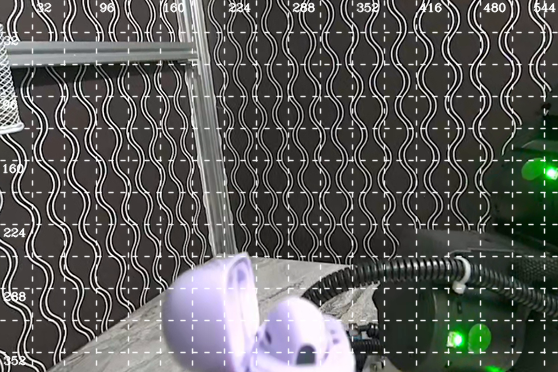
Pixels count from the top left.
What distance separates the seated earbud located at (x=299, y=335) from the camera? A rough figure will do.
3 in
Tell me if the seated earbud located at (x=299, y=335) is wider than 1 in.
no
